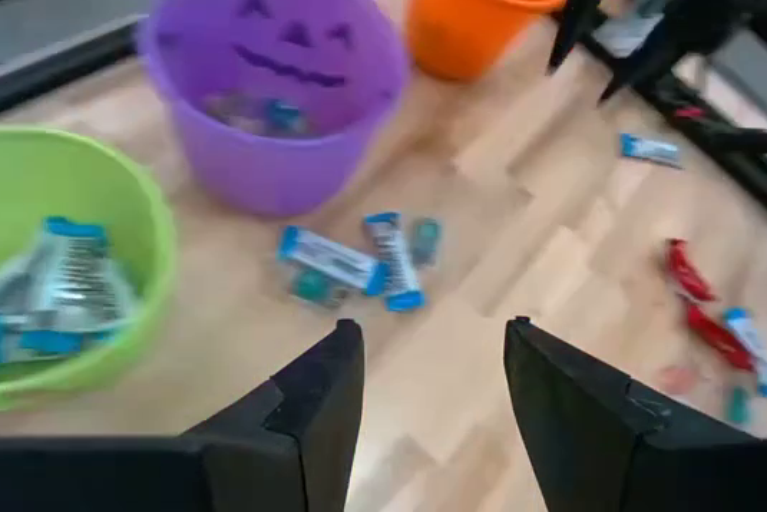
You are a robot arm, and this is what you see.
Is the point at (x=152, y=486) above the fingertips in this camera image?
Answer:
No
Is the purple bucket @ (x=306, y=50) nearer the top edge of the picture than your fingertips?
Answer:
Yes
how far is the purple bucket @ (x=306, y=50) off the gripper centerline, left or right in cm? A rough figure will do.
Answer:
9 centimetres to the left
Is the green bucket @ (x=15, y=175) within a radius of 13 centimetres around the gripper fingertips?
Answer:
No
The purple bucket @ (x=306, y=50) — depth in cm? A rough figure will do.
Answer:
41 centimetres
